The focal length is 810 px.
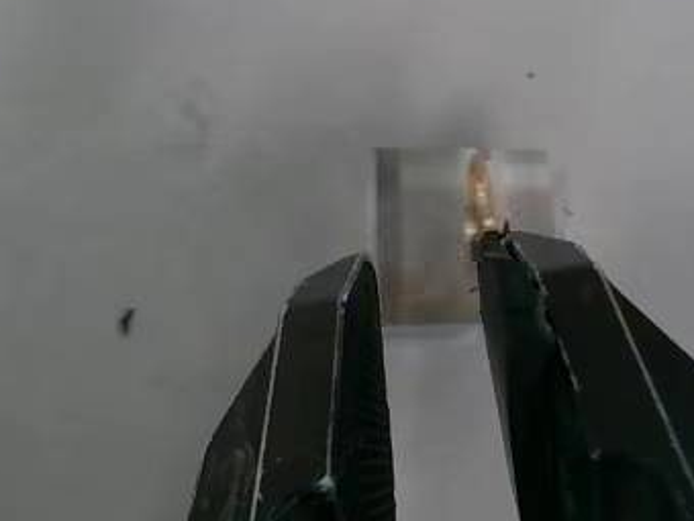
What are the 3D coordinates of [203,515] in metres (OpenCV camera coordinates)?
(-0.012, 0.020, 0.066)

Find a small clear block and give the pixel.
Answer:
(431, 231)

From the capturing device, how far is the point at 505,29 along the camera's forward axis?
152 mm

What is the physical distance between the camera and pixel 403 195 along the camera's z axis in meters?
0.12

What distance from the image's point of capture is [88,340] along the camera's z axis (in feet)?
0.42

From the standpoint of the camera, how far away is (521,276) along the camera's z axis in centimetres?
8.3

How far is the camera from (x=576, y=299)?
0.07 m

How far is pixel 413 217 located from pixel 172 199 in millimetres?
45

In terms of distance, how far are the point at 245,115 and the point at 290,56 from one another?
1.5cm

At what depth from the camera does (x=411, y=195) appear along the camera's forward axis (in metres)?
0.12

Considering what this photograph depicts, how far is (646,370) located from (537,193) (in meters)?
0.07

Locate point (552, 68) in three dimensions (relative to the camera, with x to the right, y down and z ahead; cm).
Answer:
(3.8, -3.6, 15.0)

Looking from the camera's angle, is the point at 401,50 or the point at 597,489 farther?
the point at 401,50

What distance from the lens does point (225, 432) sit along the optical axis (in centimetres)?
7.1

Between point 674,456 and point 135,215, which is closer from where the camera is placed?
point 674,456

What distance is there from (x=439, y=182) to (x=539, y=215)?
1.9 centimetres

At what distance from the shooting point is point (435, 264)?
0.11 meters

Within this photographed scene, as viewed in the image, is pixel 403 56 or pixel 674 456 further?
pixel 403 56
